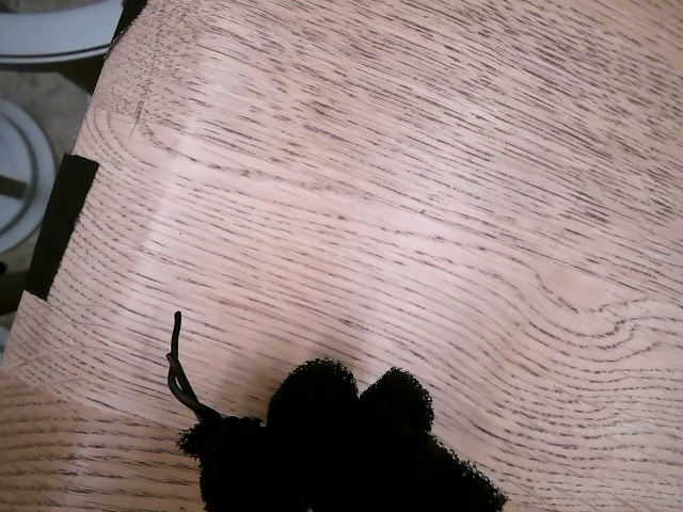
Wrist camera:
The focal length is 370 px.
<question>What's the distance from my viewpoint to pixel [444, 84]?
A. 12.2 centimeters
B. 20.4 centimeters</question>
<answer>A. 12.2 centimeters</answer>
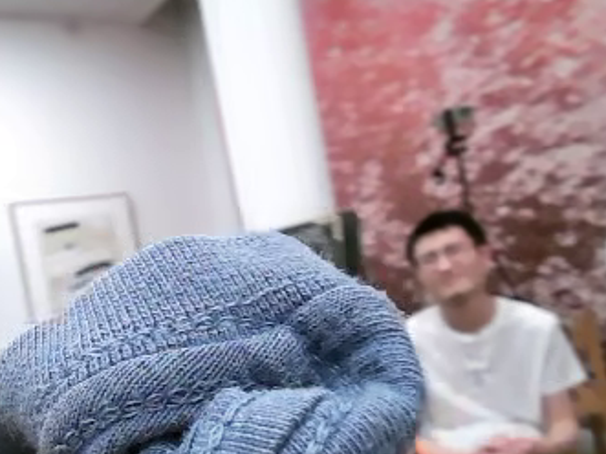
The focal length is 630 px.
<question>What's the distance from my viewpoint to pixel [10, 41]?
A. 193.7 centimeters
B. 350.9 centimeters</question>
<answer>B. 350.9 centimeters</answer>
